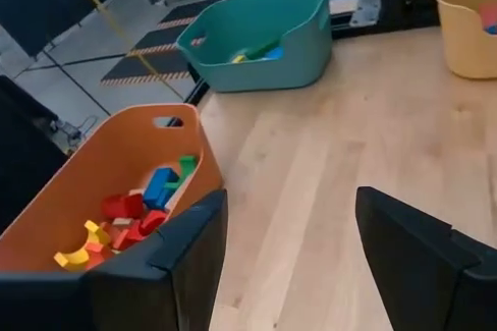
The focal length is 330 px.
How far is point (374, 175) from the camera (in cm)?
40.8
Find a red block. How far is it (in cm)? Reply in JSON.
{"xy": [121, 205], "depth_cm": 46.3}
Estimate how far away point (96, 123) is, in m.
2.807
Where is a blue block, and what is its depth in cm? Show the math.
Position in the image: (165, 174)
Edges: (145, 204), (171, 168)
Size in the image = sqrt((171 - 145)^2 + (204 - 168)^2) = 44 px
Physical size: about 6.4 cm
Depth = focal length * physical size / size in the image = 330 * 6.4 / 44 = 48.0 cm
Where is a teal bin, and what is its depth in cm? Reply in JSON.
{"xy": [264, 19], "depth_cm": 68.2}
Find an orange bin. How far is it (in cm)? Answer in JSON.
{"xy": [132, 146], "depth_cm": 52.7}
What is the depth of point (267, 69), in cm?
56.8
